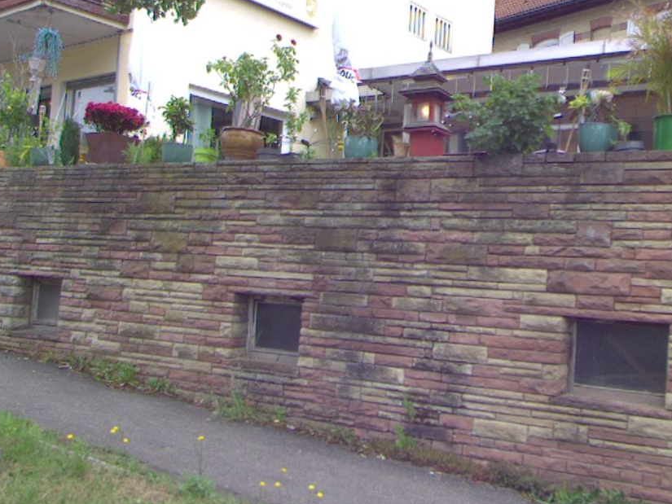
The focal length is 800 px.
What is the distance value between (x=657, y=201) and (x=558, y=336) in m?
1.12

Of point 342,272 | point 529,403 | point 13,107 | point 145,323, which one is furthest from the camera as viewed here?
point 13,107

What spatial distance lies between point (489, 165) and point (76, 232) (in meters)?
4.53

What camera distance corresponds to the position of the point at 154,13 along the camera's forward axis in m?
5.76

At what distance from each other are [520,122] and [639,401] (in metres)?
2.09

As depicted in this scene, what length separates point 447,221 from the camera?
20.0ft

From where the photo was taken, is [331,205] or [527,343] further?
[331,205]

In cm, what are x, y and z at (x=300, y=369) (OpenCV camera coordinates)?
(-27, 94, 673)

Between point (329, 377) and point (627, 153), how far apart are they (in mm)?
2879

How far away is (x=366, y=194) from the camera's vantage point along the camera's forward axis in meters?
6.55

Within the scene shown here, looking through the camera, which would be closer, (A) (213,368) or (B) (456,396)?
(B) (456,396)

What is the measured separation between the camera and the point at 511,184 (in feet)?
19.1

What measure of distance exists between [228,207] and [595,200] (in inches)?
133

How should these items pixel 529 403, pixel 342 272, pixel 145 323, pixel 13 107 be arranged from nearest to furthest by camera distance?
pixel 529 403 → pixel 342 272 → pixel 145 323 → pixel 13 107

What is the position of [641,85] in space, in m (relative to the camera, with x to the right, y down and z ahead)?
(2.15, -1.13, 5.46)

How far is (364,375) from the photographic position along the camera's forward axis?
20.8ft

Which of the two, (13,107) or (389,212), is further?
(13,107)

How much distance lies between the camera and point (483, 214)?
595 cm

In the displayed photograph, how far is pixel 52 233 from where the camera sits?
8737 millimetres

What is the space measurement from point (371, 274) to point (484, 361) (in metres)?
1.19

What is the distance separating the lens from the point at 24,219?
903cm

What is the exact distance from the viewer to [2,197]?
30.6 ft

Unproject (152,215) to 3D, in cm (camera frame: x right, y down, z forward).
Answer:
(-171, -33, 789)
